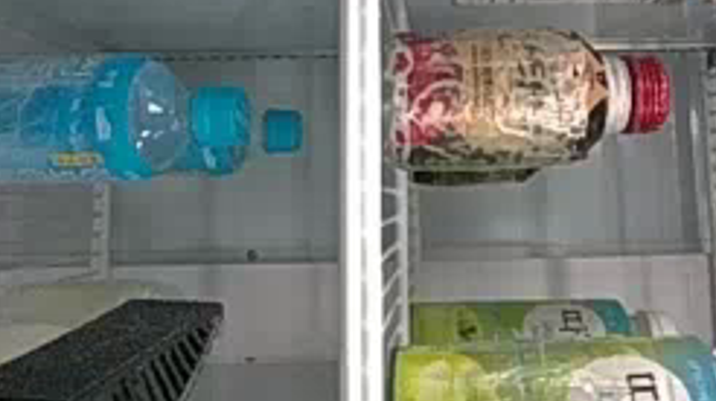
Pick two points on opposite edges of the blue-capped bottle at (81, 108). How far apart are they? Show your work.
Physical span ≈ 6.0 cm
Endpoints: (81, 56), (81, 178)
Span in pixels = 178 − 56 = 122 px
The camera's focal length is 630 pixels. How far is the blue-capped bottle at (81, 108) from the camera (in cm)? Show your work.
Distance from the camera = focal length × physical span ÷ span in pixels = 630 × 6.0 ÷ 122 = 31.0 cm
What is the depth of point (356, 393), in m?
0.229
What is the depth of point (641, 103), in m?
0.287
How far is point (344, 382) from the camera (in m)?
0.230
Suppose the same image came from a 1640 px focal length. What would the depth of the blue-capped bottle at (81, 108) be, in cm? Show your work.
Distance from the camera = focal length × physical span ÷ span in pixels = 1640 × 6.0 ÷ 122 = 80.7 cm
